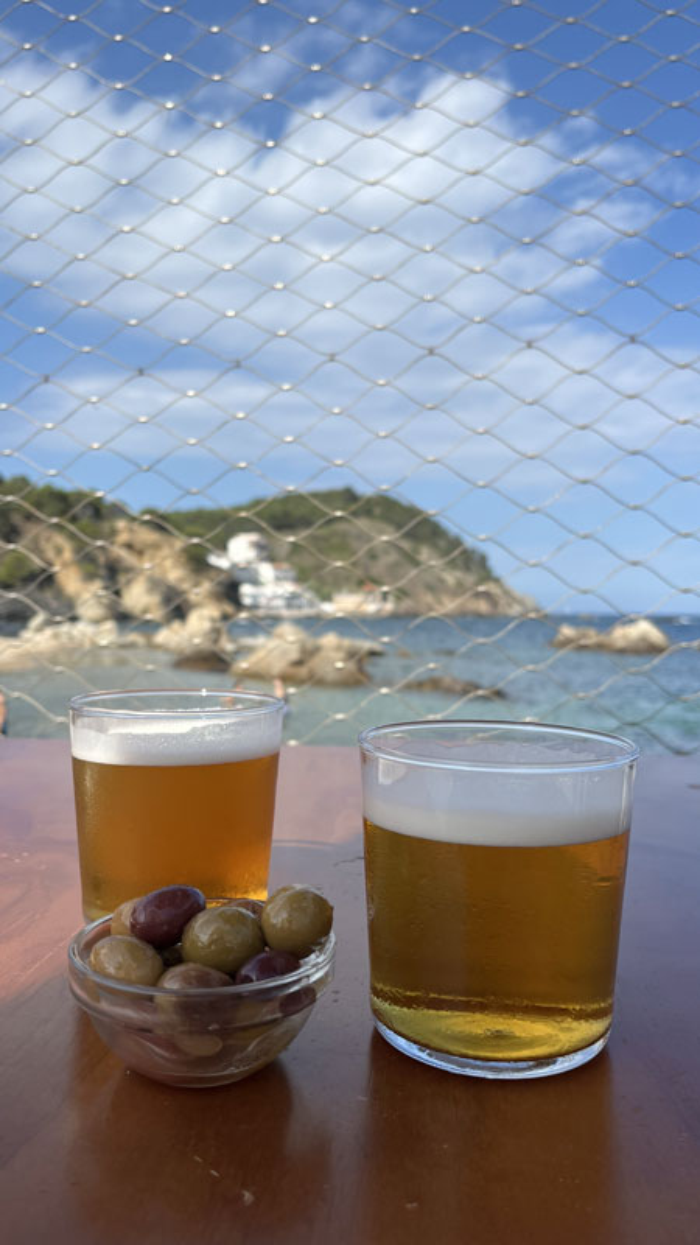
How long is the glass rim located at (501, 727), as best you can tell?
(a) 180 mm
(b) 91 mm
b
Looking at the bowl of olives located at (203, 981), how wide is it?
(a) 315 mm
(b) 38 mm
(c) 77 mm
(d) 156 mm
c
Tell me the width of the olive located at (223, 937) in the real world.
20 mm
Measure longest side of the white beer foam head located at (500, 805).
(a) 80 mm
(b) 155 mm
a
